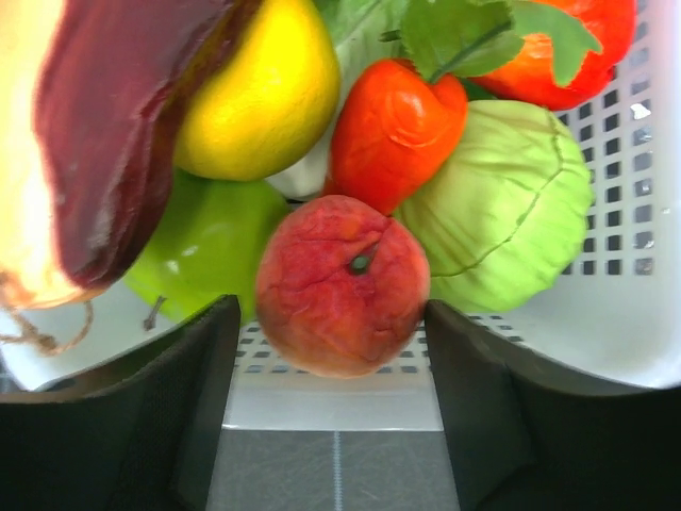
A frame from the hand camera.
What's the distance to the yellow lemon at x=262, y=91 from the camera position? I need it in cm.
12.5cm
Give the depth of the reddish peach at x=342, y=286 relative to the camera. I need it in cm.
13.0cm
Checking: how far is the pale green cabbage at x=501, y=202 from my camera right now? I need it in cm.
15.3cm
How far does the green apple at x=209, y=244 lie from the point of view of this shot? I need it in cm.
15.9cm
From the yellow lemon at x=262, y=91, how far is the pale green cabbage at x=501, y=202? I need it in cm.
9.2cm
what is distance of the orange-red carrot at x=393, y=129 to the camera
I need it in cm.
13.9cm
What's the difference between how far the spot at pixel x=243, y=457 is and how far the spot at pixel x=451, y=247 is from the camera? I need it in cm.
9.1cm
